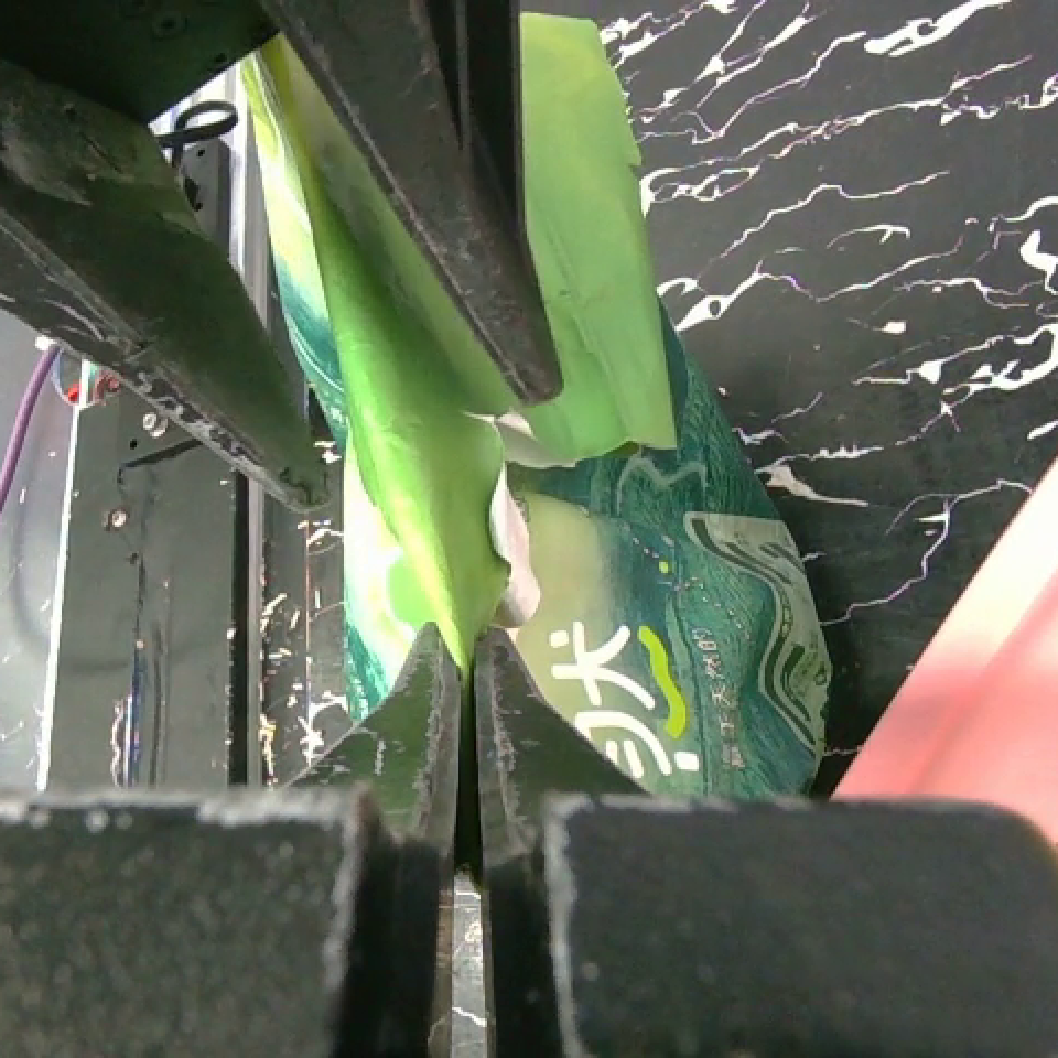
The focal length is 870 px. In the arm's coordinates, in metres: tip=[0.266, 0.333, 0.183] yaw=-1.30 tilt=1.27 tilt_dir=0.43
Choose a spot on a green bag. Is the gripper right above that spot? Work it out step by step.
Green bag: at (602, 530)
Spot straight below the gripper: (702, 752)
Gap right in the picture ≈ 0.014 m (measured parallel to the ground, though from here the point appears left of the landing spot)
Gap up in the picture ≈ 0.029 m
Picture right, in the arm's axes = (cos(yaw), sin(yaw)) = (cos(-1.30), sin(-1.30)) = (0.267, -0.964)
Picture up, in the arm's axes = (-sin(yaw), cos(yaw)) = (0.964, 0.267)
Move = gap right * picture right + gap up * picture up = 0.014 * (0.267, -0.964) + 0.029 * (0.964, 0.267) = (0.032, -0.006) m
New position = tip + move = (0.266, 0.333) + (0.032, -0.006) = (0.298, 0.327) m
Length of the move = sqrt(0.032^2 + (-0.006)^2) = 0.033 m
Lined up (within 0.02 m)? 0.033 >= 0.02, so no
